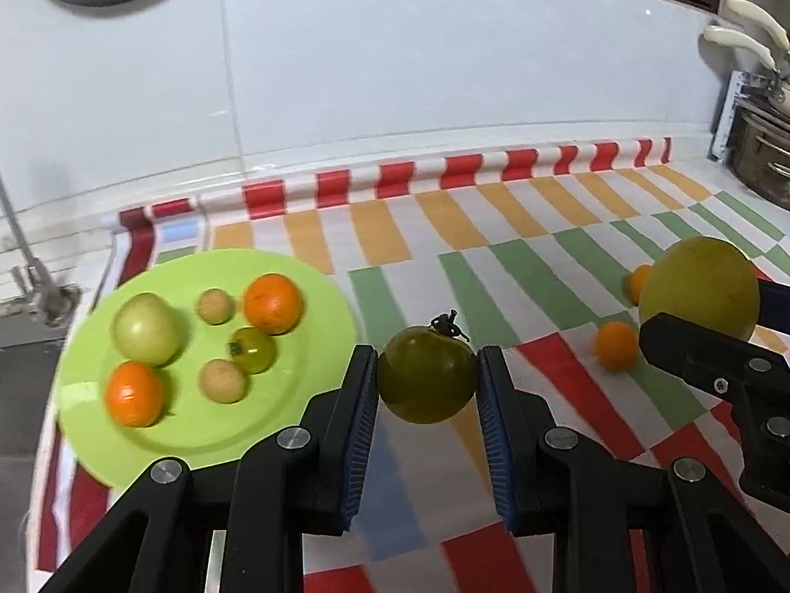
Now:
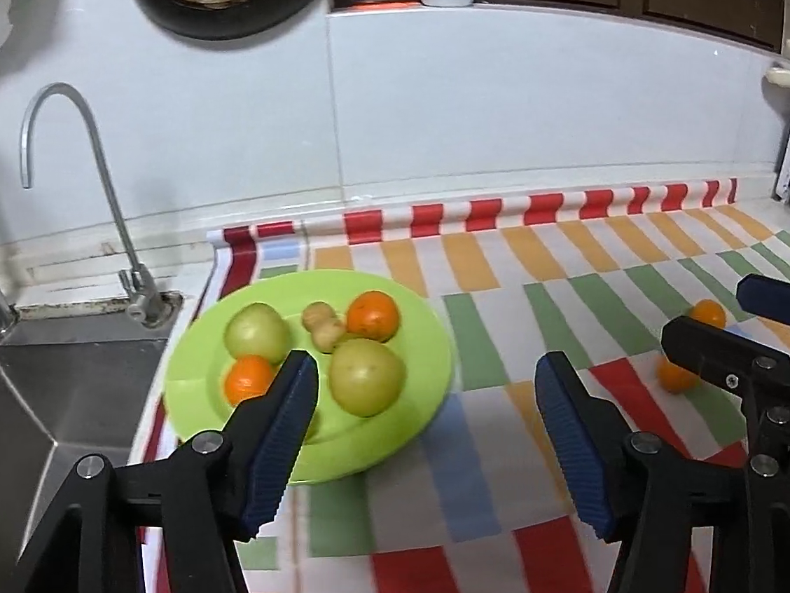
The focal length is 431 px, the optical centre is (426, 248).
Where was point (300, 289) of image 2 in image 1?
[195, 274]
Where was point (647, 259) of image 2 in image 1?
[577, 222]
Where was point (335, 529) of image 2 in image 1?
hidden
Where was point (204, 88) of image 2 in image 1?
[93, 60]
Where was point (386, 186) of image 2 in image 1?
[289, 154]
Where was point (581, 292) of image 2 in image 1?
[504, 260]
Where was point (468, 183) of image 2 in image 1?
[378, 147]
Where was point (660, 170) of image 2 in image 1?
[588, 129]
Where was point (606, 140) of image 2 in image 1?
[529, 97]
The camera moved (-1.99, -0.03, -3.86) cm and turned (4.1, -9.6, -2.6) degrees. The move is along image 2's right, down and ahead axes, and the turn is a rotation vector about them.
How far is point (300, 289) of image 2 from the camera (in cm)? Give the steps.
Same point in image 1: (195, 274)
Lens distortion: too large to triangulate
Estimated depth ≈ 38.2 cm
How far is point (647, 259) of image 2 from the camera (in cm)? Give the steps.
Same point in image 1: (577, 222)
Lens distortion: too large to triangulate
Estimated depth ≈ 43.5 cm
